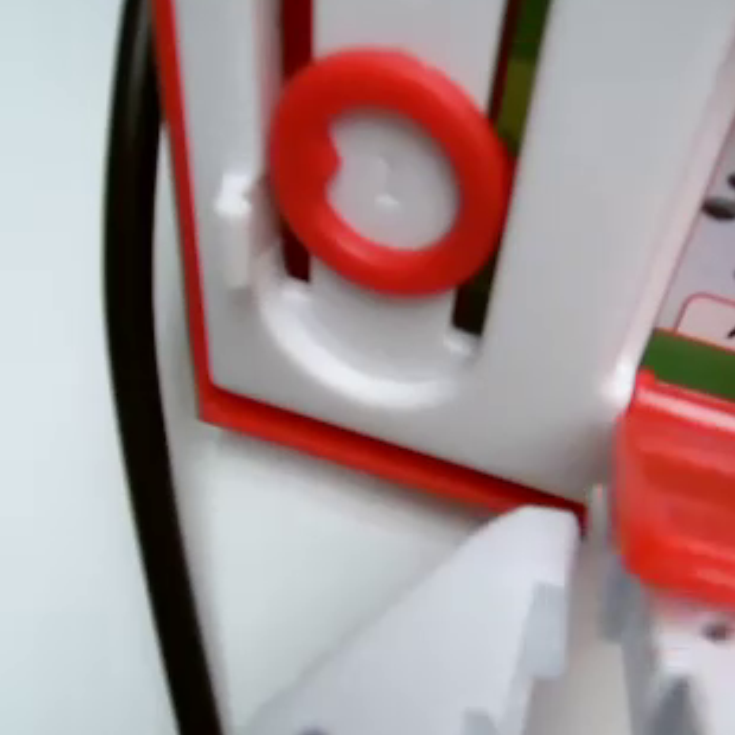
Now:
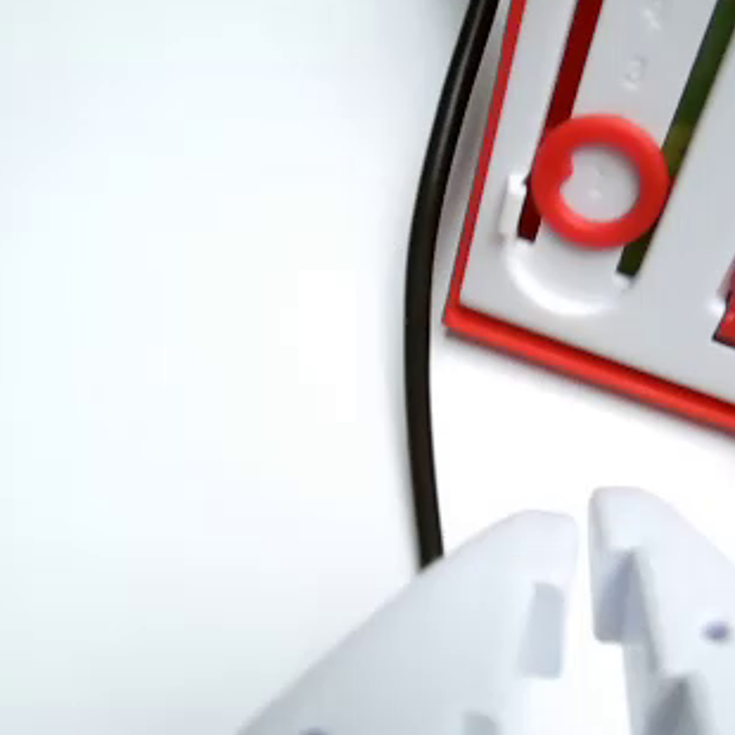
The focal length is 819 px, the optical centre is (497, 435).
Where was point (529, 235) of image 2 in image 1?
[299, 273]
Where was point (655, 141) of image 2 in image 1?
[470, 96]
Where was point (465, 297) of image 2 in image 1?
[219, 374]
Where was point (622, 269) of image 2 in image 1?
[457, 323]
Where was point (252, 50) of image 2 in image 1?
out of view
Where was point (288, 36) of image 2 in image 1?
out of view
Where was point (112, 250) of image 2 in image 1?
out of view
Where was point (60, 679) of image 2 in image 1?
out of view
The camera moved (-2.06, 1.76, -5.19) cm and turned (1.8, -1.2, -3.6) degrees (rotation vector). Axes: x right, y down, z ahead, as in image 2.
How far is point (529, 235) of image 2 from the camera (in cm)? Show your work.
Same point in image 1: (299, 273)
Lens distortion: small
With the camera's turn undone = (299, 273) rotated by (-1.8, 1.2, 3.6) degrees = (328, 289)
Disparity in x = 328 − 529 = -201 px
Pixels from centre = 328 − 497 = -169 px
Depth = (focal length × move right − pixels from centre × move ahead) / disparity = (819 × (-2.06) − (-169) × (-5.19)) / (-201) = (-1687.14 − 877.11) / (-201) = -2564.25 / (-201) = 12.8 cm
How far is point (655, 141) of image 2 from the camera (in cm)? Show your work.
Same point in image 1: (470, 96)
Lens distortion: small
With the camera's turn undone = (470, 96) rotated by (-1.8, 1.2, 3.6) degrees = (508, 125)
Disparity in x = 508 − 655 = -147 px
Pixels from centre = 508 − 497 = 11 px
Depth = (focal length × move right − pixels from centre × move ahead) / disparity = (819 × (-2.06) − 11 × (-5.19)) / (-147) = (-1687.14 − (-57.09)) / (-147) = -1630.05 / (-147) = 11.1 cm
